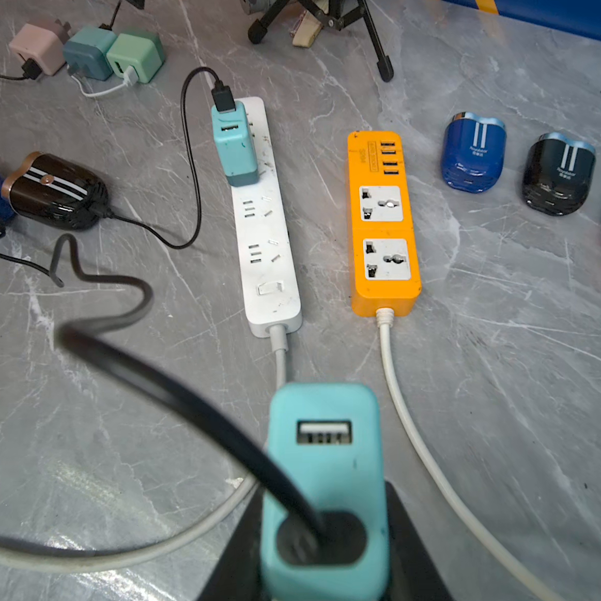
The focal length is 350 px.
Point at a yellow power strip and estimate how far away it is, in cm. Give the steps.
Position in the image: (382, 229)
Edge pixels: (349, 225), (412, 222)
Apparent size = √((412 − 349)² + (225 − 222)²) = 63 px
Real size ≈ 5.1 cm
Depth = focal length × real size / apparent size = 350 × 5.1 / 63 = 28.3 cm
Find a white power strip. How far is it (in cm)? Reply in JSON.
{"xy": [271, 298], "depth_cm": 25.3}
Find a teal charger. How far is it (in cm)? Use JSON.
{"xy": [230, 123], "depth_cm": 25.8}
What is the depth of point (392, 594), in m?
0.07
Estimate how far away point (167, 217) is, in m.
0.31
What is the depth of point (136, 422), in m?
0.24
